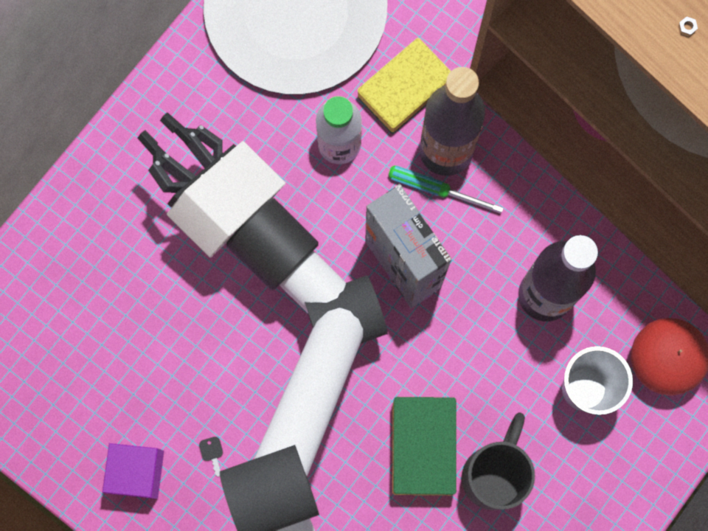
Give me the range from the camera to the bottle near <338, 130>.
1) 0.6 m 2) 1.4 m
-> 2
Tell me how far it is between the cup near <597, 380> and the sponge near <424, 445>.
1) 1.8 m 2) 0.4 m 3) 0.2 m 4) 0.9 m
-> 3
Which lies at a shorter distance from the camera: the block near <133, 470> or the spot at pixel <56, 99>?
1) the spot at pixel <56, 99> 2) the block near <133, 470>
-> 2
